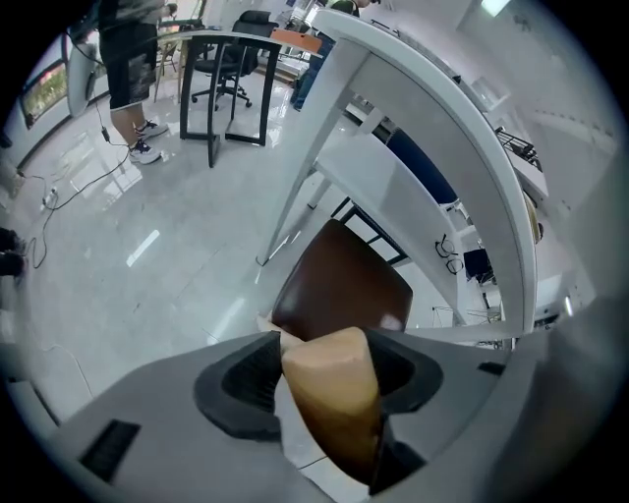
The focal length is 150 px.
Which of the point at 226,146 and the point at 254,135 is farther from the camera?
the point at 254,135

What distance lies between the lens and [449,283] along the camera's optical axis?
0.337m

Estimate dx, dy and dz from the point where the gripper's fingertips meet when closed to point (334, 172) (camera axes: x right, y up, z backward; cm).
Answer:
(2.7, 20.9, -14.7)

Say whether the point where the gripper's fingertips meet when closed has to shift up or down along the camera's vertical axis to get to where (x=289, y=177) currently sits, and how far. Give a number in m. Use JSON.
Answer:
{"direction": "up", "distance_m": 0.188}

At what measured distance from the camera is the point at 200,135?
2.335 ft

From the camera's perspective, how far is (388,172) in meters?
0.377

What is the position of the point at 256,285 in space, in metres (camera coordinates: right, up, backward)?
(-0.277, -0.141, -0.651)

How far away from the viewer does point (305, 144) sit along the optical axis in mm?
184

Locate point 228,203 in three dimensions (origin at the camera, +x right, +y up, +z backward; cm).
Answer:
(-47.4, 27.8, -71.4)

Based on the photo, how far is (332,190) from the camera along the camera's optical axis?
1.087 meters

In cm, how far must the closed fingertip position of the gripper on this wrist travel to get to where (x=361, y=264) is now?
32.6

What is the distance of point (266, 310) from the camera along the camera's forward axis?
634 mm

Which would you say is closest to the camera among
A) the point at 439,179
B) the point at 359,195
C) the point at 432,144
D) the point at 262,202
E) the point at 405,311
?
the point at 432,144

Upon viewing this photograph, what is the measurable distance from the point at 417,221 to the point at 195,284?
0.848m

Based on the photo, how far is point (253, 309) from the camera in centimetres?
61.1

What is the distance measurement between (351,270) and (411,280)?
3.526 ft

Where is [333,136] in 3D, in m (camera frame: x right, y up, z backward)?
(0.214, 1.448, -1.515)

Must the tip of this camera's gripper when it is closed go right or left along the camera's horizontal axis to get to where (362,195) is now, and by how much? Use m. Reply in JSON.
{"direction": "right", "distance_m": 0.080}

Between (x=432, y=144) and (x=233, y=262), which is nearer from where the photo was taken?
(x=432, y=144)

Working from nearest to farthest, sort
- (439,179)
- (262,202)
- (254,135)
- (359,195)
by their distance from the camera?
1. (359,195)
2. (439,179)
3. (262,202)
4. (254,135)

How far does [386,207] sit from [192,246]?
0.786 metres

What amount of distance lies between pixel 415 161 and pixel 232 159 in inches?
41.89

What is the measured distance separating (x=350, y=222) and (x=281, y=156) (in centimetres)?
72.5

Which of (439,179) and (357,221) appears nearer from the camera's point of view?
(439,179)

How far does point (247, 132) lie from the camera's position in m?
0.937

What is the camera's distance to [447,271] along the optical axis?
0.351m

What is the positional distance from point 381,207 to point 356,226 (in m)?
0.801
